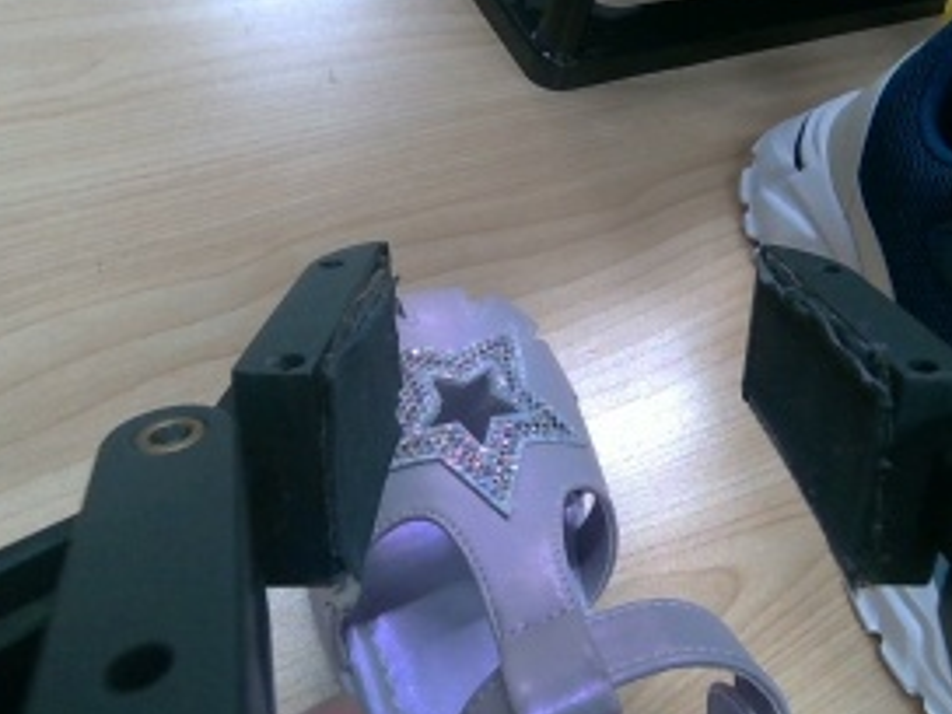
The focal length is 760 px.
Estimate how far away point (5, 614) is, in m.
0.07
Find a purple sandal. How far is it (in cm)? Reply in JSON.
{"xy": [502, 540], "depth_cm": 13.8}
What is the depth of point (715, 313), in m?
0.25
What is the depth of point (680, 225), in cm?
26.6
